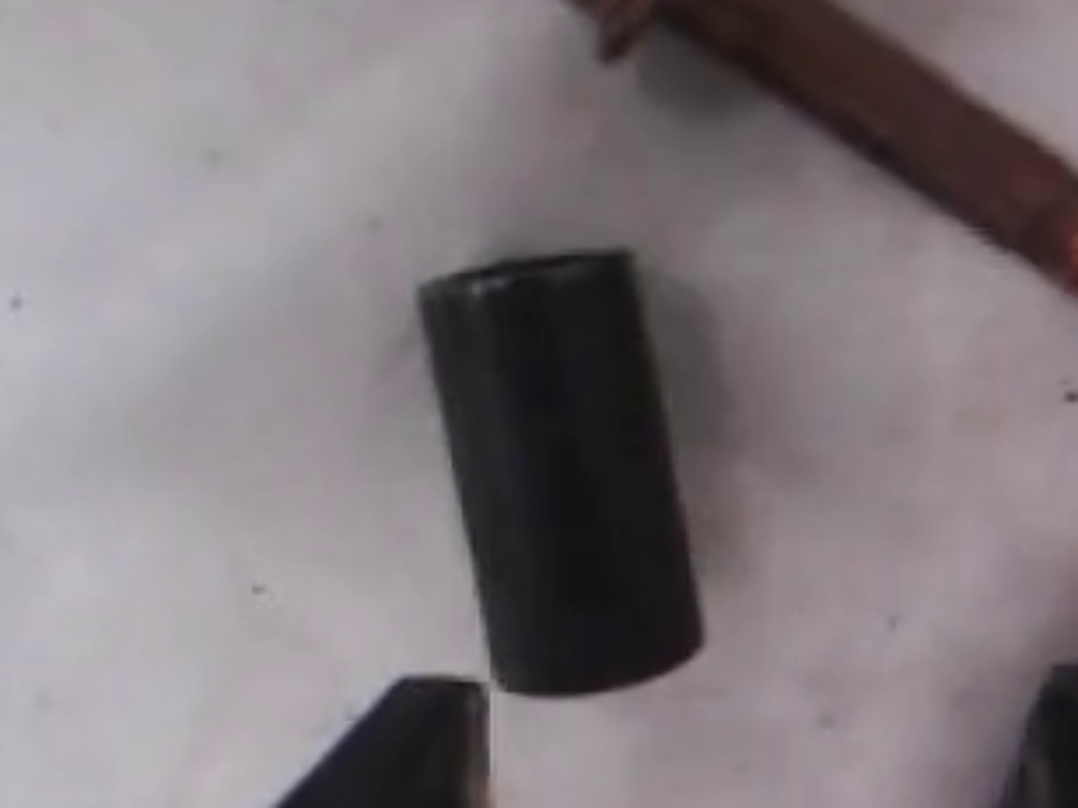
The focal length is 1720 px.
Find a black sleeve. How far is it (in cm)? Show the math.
Position in the image: (561, 463)
Opposite edges: (522, 260), (608, 689)
Size in the image = √((608 - 522)² + (689 - 260)²) = 438 px
Actual size ≈ 3.5 cm
Distance = focal length · actual size / size in the image = 1720 · 3.5 / 438 = 13.7 cm
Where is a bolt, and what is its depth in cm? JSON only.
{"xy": [939, 124], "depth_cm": 14.3}
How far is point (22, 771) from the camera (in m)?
0.151
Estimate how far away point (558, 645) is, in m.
0.138
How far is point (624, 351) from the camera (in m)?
0.139
